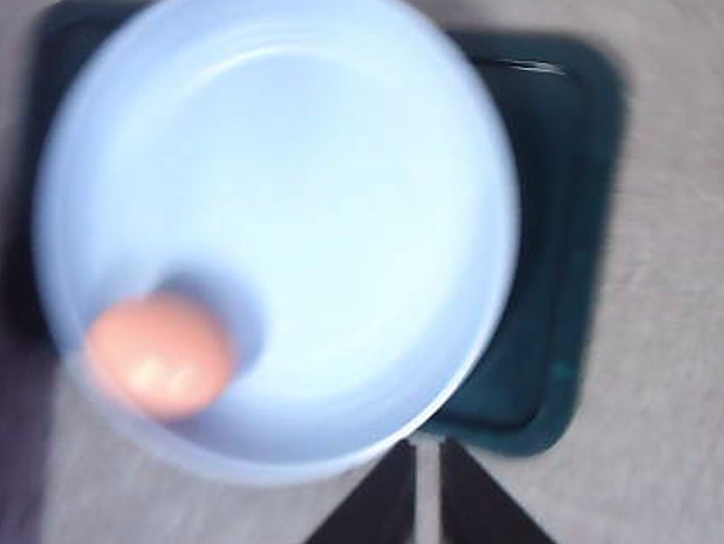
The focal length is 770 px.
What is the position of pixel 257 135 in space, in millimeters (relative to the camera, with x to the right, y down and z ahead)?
(-43, -57, 326)

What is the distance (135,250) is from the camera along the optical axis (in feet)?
1.129

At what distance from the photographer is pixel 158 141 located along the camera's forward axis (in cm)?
33.8

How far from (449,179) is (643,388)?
0.357 feet

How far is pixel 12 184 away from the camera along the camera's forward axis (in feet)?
1.214

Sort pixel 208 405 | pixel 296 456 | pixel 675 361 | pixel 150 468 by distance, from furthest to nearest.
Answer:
1. pixel 150 468
2. pixel 208 405
3. pixel 296 456
4. pixel 675 361

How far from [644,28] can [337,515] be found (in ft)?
0.822

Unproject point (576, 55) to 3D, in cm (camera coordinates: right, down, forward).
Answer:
(8.1, -8.2, 28.5)

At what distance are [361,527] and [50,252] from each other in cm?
27.7

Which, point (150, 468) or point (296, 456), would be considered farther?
point (150, 468)

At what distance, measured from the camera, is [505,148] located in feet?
0.978

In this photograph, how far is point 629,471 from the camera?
0.286 m

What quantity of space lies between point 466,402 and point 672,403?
7.8cm

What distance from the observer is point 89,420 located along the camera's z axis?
1.201 ft

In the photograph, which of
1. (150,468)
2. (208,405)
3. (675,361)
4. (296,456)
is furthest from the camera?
(150,468)

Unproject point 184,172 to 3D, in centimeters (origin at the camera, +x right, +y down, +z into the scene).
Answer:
(-7.5, -4.2, 33.7)

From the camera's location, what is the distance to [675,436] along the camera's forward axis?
0.280 m

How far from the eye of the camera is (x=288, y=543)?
1.094 feet

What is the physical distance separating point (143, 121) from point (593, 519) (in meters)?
0.246

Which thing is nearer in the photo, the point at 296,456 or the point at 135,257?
the point at 296,456

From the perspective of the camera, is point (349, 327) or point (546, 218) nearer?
point (546, 218)

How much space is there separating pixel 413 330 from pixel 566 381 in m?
0.063

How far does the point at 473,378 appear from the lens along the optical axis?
30.2 cm
